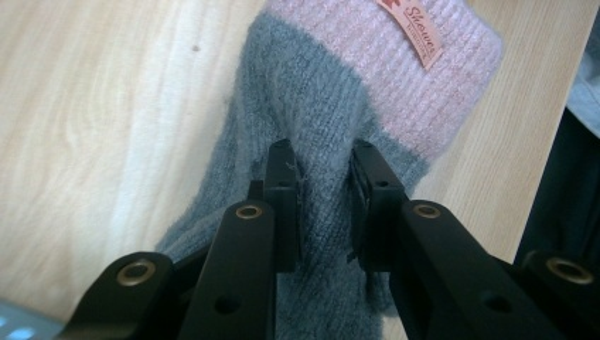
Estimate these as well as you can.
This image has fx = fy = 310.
point-to-point distance the small orange label @ <413, 29>–the point at <541, 237>: 172 millimetres.
depth diff the point at <495, 146> - the small orange label @ <413, 29>: 80 millimetres.
camera-to-point at <149, 223> distance: 179 millimetres.
